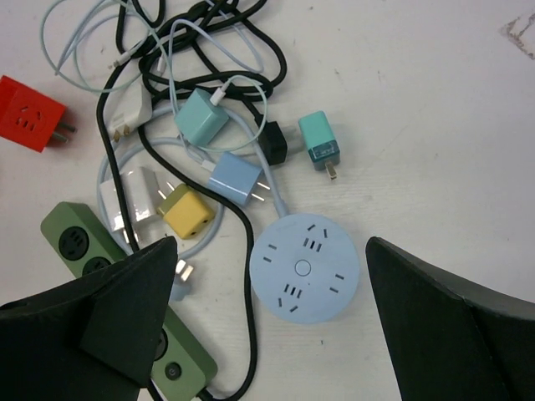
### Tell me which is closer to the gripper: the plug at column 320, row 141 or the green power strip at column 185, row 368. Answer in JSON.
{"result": "plug"}

